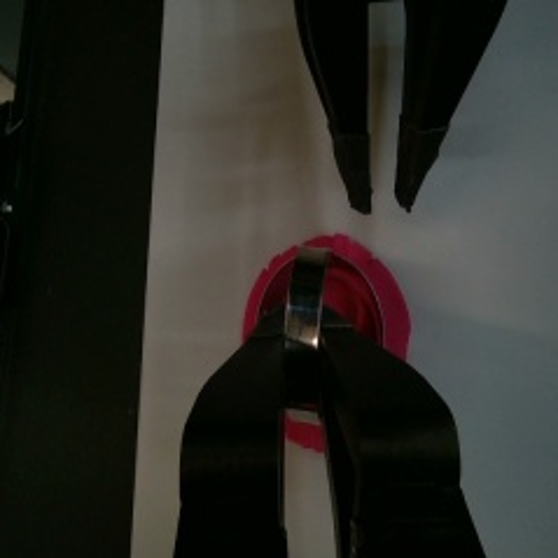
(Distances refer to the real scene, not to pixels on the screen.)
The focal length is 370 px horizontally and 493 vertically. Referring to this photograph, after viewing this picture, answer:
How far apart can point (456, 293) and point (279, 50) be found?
15.5 centimetres

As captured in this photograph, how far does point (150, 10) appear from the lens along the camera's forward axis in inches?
10.04

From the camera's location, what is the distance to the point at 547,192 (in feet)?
0.650

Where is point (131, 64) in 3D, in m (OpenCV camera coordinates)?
(-0.102, -0.112, 0.251)

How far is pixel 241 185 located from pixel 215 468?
172 millimetres

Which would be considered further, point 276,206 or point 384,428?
point 276,206

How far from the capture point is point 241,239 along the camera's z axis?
222mm

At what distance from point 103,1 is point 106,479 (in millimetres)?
247

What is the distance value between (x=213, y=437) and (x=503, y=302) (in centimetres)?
18.1

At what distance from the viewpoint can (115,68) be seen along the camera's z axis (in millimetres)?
253

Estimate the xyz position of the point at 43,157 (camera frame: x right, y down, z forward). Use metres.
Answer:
(-0.165, -0.064, 0.253)

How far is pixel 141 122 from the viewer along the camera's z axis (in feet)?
0.800

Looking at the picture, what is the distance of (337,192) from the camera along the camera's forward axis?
21.6cm

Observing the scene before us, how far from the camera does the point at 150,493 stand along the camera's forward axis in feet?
0.690

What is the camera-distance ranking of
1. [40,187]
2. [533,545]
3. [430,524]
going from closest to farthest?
[430,524], [533,545], [40,187]

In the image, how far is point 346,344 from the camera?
0.342ft

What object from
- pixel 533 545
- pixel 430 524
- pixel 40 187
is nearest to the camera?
pixel 430 524

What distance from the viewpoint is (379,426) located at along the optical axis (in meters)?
0.072

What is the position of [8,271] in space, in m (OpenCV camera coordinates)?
(-0.182, -0.004, 0.242)

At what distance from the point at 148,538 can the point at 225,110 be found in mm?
199

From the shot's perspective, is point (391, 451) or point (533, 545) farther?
point (533, 545)

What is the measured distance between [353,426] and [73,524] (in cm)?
21.6

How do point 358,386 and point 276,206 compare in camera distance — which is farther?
point 276,206
